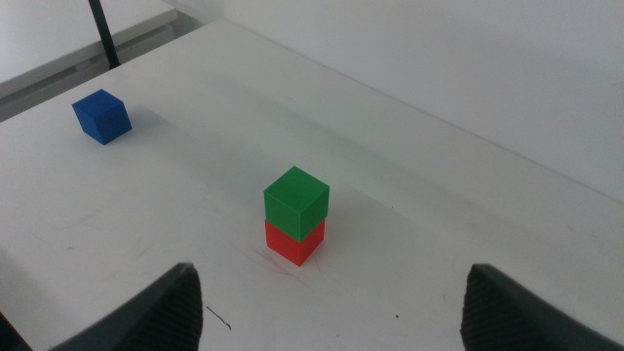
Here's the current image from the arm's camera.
### Identify whether the green cube is left or right of the gripper in the image.
left

### What's the along-axis gap between the gripper tips and the green cube?
31.7cm

